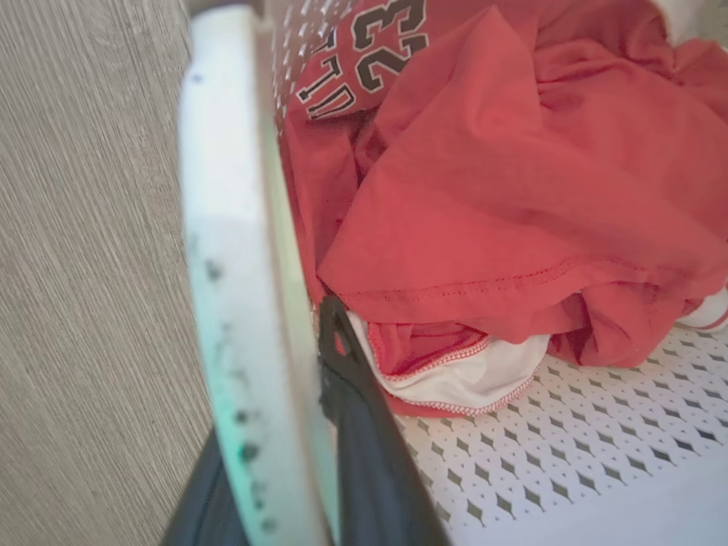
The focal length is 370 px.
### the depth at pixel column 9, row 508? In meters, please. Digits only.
0.239

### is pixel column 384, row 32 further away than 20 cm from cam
Nope

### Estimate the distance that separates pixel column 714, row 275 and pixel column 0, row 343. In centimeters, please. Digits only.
38.0

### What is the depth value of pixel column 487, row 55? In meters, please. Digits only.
0.113

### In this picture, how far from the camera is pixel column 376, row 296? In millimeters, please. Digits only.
156

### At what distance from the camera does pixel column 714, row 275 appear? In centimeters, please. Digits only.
16.4

